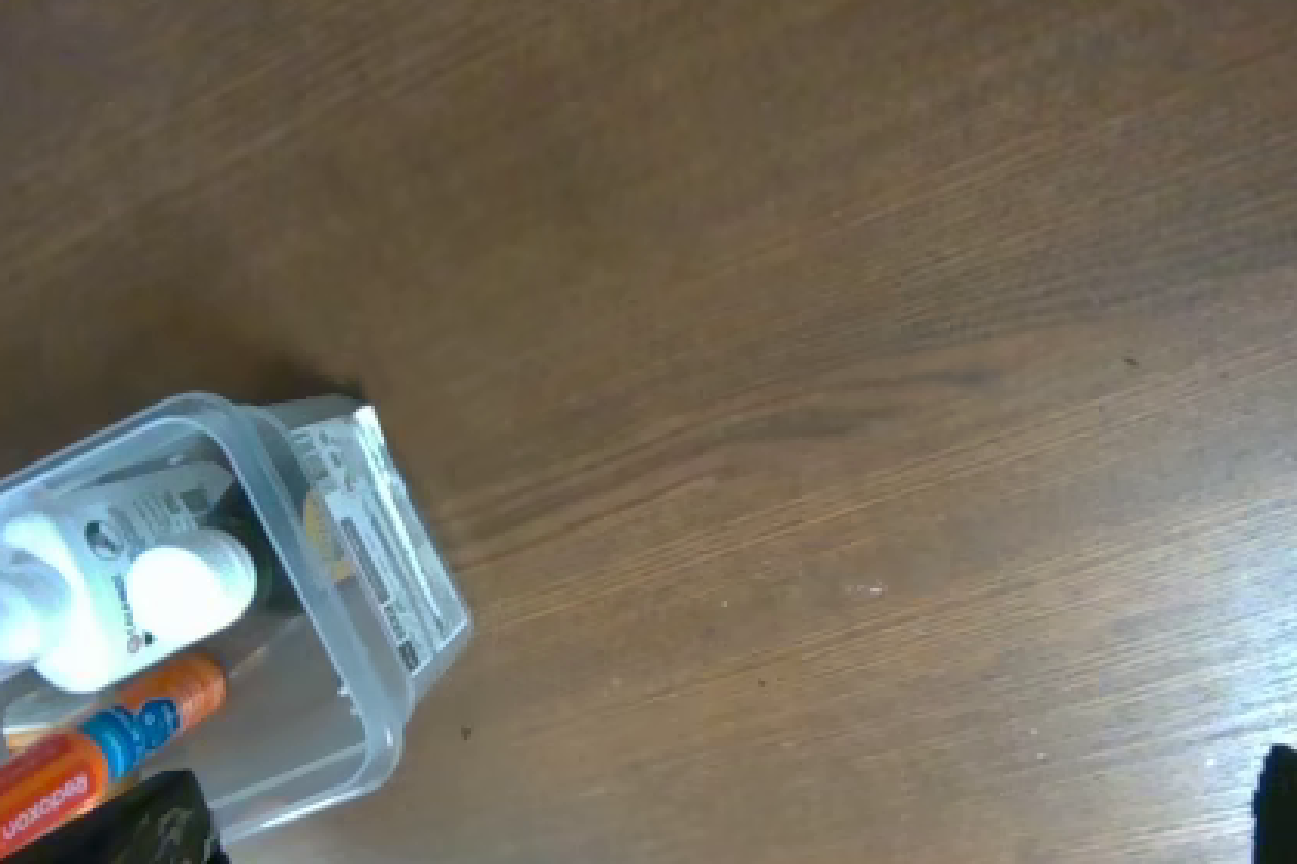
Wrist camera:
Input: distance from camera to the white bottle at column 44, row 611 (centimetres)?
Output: 30.0 cm
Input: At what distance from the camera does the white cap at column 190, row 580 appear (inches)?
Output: 11.2 in
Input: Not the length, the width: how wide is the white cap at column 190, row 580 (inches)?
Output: 1.4 in
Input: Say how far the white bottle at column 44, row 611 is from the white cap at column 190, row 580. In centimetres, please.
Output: 5.5 cm
